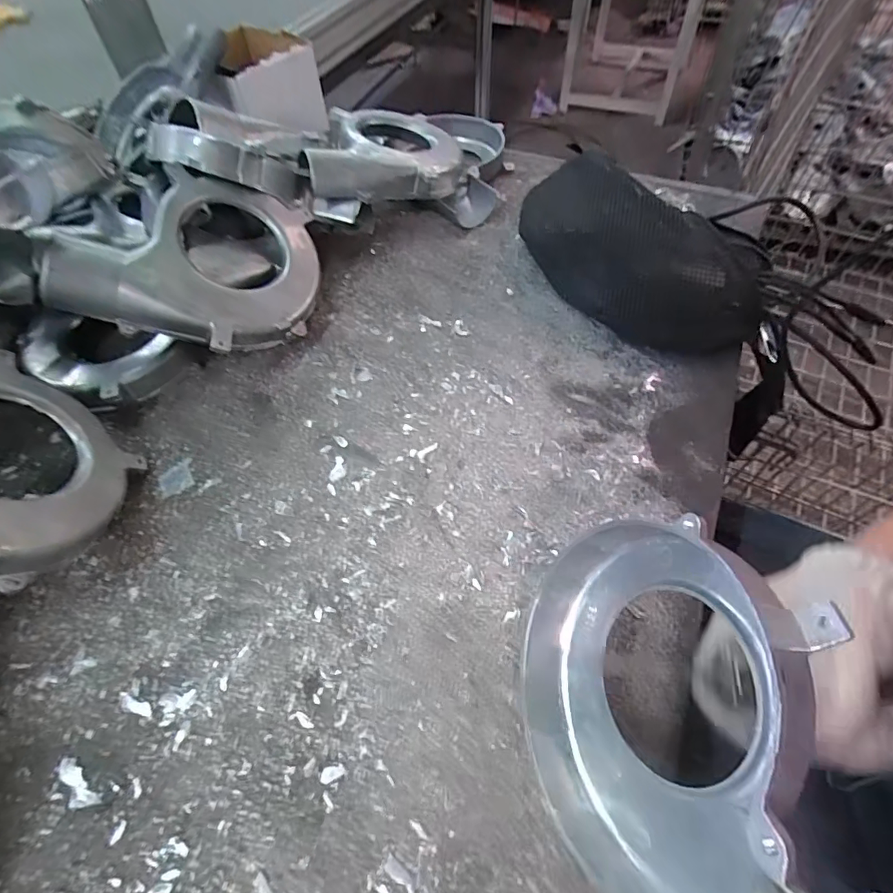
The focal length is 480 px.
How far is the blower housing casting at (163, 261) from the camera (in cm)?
41.2
